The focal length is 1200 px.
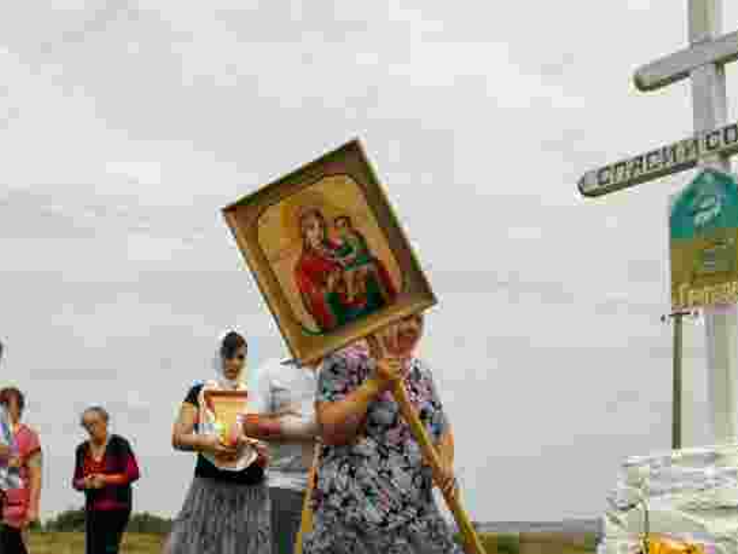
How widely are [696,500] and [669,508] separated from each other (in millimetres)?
207

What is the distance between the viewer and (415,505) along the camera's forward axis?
5397 millimetres

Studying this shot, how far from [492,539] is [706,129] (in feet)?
58.7

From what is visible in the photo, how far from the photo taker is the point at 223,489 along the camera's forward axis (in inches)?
331

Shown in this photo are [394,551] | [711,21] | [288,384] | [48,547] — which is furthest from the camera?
[48,547]

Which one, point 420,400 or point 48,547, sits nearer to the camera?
point 420,400

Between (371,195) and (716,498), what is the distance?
317cm

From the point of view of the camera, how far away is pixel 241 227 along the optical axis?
5465 millimetres

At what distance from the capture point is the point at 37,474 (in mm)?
9358

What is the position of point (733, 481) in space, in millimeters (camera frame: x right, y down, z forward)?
(2140, 1201, 7092)

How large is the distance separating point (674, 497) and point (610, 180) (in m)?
2.45

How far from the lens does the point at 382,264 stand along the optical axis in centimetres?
537

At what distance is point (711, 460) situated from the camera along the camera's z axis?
726 centimetres

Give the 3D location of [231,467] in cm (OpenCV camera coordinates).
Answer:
(-95, 132, 826)

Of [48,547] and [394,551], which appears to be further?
[48,547]

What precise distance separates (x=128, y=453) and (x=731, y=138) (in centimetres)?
576

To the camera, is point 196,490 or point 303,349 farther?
point 196,490

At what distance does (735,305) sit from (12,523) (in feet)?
16.9

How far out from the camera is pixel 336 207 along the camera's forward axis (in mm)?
5430

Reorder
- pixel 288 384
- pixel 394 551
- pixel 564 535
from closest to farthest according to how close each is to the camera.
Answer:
pixel 394 551, pixel 288 384, pixel 564 535

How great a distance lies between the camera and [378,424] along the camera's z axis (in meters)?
5.42

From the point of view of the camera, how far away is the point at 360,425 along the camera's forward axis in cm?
533

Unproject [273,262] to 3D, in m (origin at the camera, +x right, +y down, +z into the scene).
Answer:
(-0.44, -0.07, 5.47)
